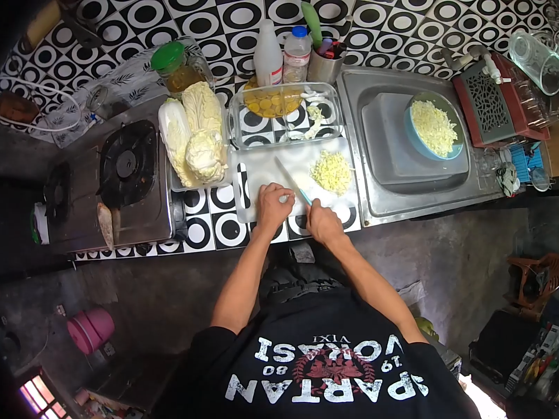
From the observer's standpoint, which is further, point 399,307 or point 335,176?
point 335,176

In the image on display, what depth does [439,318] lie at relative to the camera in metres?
1.296

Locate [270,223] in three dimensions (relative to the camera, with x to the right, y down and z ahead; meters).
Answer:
(-0.021, 0.031, 0.483)

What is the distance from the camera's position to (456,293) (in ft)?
4.203

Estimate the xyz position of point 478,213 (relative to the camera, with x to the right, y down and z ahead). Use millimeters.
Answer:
(1703, 34, 1261)

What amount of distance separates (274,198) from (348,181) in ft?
0.667

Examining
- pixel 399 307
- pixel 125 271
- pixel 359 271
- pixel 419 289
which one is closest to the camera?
pixel 399 307

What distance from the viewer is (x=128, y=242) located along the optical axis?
46.9cm

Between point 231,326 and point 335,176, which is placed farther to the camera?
point 335,176

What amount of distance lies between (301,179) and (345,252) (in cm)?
23.1

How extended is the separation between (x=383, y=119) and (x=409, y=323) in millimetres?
529

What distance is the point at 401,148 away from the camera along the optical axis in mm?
530

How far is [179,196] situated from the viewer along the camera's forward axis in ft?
1.712

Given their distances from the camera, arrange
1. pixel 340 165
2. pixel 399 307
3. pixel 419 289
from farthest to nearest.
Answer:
1. pixel 419 289
2. pixel 340 165
3. pixel 399 307

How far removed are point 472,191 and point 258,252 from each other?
0.760 m

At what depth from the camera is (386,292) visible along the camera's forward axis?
0.344m

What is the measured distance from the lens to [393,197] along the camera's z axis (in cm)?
55.1

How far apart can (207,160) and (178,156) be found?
0.086m

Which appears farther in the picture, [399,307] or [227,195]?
[227,195]

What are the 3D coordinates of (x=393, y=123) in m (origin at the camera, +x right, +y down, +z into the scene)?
(0.328, -0.256, 0.528)

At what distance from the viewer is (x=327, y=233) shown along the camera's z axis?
0.466 metres

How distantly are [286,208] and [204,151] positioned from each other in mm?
228

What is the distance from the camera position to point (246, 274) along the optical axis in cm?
40.6
